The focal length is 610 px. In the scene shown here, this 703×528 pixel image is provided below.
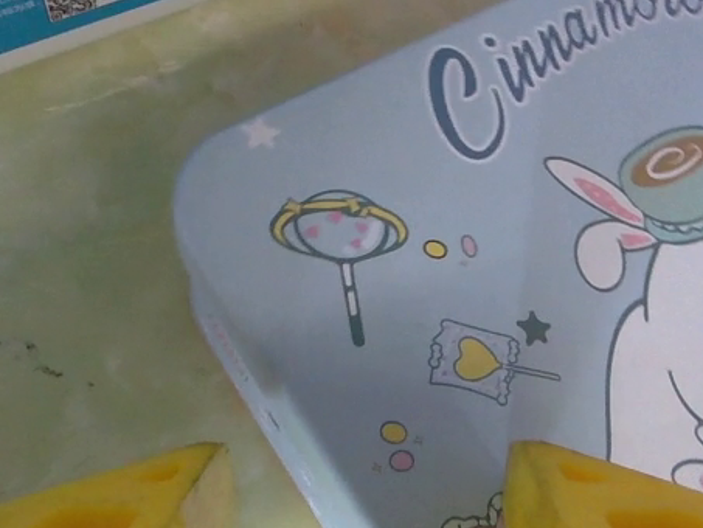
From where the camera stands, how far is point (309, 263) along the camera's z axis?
0.100 meters

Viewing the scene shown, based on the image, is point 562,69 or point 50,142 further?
point 50,142

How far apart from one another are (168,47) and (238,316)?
12.1 cm

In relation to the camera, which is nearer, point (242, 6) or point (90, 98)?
point (90, 98)

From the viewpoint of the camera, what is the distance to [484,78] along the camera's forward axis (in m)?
0.117

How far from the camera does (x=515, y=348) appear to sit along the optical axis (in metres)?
0.105

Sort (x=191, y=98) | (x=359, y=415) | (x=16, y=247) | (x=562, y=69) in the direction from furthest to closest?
(x=191, y=98)
(x=16, y=247)
(x=562, y=69)
(x=359, y=415)

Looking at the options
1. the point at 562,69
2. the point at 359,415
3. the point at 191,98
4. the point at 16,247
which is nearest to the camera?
the point at 359,415

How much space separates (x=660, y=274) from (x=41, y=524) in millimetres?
108

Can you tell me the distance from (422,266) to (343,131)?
2.8 cm

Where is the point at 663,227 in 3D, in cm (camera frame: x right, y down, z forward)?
(6.1, -0.7, 11.8)

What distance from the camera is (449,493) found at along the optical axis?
3.77 inches

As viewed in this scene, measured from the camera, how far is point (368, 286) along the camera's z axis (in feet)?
0.333

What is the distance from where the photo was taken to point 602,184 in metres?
0.117

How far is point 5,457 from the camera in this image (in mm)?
144

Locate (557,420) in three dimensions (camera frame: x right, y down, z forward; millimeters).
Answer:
(35, 26, 103)

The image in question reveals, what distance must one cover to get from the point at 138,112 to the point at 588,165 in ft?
0.413

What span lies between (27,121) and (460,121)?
0.406ft

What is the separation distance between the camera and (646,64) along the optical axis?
127 millimetres

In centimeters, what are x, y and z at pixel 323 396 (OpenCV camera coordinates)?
(-0.4, 2.1, 9.6)

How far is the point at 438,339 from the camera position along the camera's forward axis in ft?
0.334

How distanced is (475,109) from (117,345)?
10.6 centimetres
